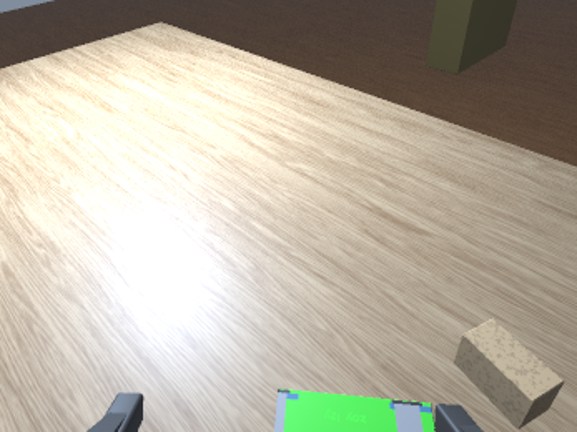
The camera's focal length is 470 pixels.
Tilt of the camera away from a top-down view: 50°
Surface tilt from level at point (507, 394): 90°
